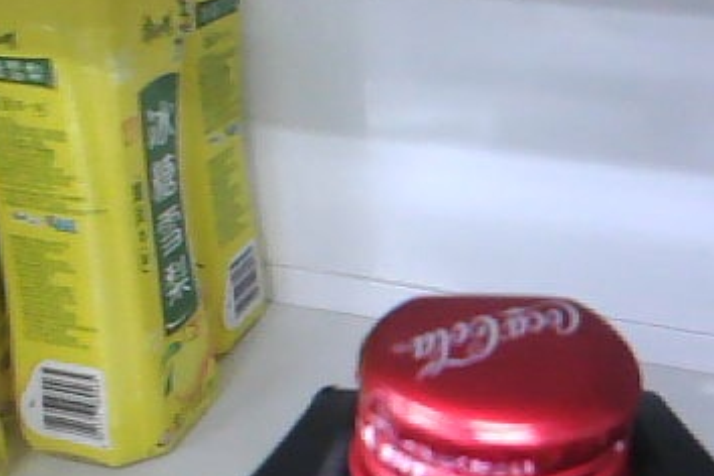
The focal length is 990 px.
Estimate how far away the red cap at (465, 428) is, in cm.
9.1
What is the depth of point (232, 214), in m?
0.411
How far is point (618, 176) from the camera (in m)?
0.402
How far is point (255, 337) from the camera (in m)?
0.437
